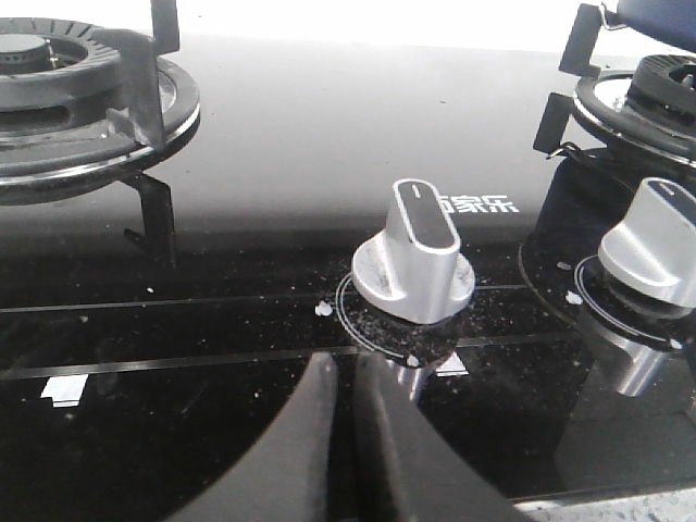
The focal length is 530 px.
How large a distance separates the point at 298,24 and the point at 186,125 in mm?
304

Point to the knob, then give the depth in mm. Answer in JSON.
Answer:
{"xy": [415, 262], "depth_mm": 170}

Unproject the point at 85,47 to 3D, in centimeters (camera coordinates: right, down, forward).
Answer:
(-15.4, -11.2, 31.7)

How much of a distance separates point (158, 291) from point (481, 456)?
12.3 centimetres

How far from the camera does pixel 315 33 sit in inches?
22.46

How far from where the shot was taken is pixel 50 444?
0.472 ft

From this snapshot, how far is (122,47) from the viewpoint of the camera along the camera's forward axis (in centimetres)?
24.0

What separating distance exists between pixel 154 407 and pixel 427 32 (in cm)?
53.3

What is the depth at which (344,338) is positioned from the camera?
0.184m

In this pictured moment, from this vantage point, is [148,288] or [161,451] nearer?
[161,451]

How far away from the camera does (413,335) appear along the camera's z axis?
0.614 ft

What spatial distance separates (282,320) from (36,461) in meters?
0.081

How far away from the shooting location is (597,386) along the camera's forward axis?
0.582 feet

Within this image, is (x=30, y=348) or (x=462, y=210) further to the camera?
(x=462, y=210)

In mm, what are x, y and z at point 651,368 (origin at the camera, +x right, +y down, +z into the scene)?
(104, 44, 186)

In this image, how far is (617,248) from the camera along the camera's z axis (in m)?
0.211

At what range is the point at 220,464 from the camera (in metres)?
0.144

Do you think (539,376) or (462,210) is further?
(462,210)
